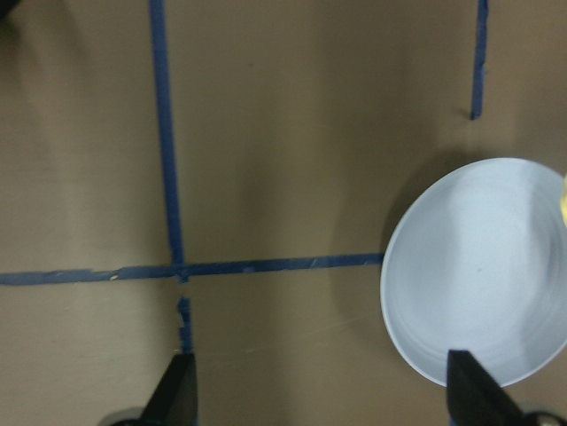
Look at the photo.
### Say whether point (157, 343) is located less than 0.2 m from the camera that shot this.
Nope.

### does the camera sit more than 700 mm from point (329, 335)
Nope.

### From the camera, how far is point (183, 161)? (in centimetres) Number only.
30

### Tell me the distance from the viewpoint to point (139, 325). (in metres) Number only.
0.32

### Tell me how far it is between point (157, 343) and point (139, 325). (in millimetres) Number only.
20

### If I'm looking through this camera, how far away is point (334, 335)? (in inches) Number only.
14

